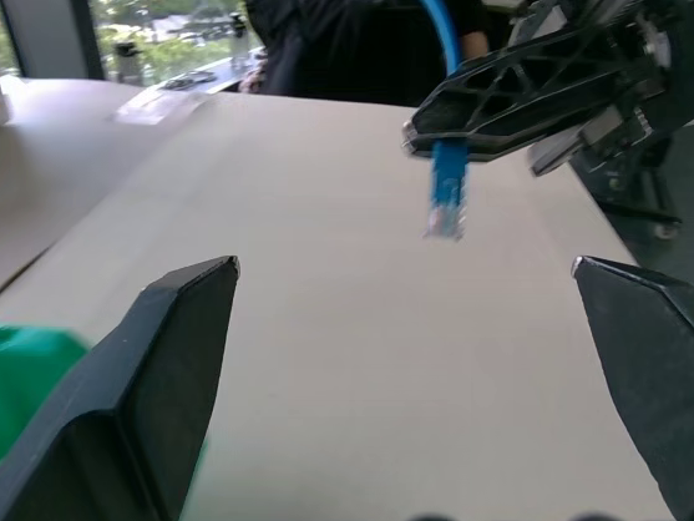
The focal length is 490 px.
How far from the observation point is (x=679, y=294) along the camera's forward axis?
75 millimetres

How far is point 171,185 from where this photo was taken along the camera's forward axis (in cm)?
40.8

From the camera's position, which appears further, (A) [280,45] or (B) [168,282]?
(A) [280,45]

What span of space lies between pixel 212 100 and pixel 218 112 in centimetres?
4.4

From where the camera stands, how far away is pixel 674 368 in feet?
0.232

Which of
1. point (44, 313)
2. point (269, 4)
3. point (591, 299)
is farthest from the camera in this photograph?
point (269, 4)

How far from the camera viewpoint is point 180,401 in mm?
73

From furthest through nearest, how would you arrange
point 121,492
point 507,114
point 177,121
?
1. point 177,121
2. point 507,114
3. point 121,492

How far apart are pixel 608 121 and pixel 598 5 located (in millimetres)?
38

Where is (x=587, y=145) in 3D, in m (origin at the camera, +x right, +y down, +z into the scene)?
(0.084, -0.040, 0.166)

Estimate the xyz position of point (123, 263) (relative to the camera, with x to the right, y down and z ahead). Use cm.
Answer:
(-14.4, 0.2, 32.3)

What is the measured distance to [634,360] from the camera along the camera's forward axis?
0.266 feet

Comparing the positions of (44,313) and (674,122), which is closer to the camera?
(674,122)

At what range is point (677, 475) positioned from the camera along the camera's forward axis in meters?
0.070

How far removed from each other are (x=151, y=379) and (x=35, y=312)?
267mm

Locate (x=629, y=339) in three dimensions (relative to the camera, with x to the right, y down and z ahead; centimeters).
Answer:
(4.9, 1.4, 8.3)

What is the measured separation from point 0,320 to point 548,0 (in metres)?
0.310

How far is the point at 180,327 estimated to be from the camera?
7.4 cm

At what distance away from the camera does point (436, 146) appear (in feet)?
0.452

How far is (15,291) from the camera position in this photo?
299mm

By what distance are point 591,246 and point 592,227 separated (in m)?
0.028

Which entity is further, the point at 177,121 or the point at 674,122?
the point at 177,121

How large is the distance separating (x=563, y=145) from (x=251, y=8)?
0.893 metres
